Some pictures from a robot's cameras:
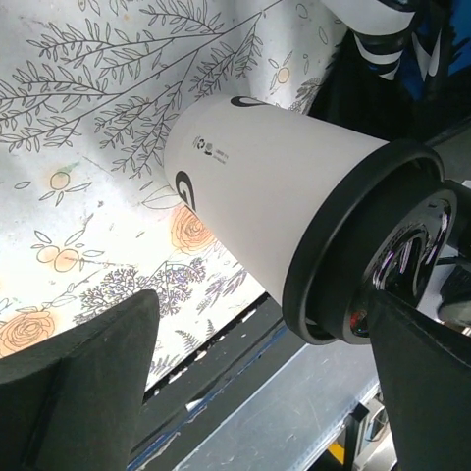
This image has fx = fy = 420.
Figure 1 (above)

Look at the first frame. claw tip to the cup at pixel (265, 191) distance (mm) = 37
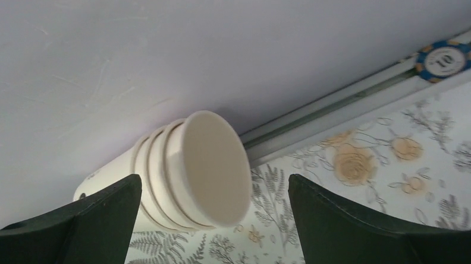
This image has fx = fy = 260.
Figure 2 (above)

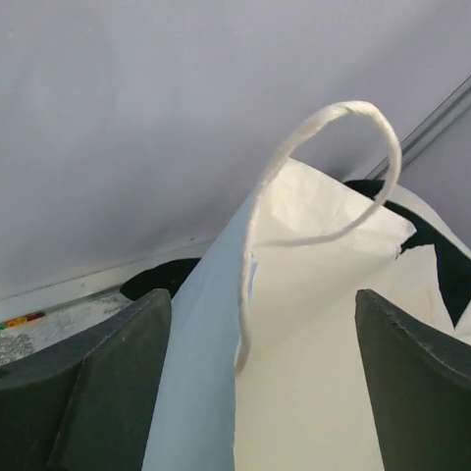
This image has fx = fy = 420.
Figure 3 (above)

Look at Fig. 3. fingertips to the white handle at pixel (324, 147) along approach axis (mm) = 339
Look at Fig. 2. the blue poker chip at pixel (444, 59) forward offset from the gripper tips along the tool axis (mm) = 121
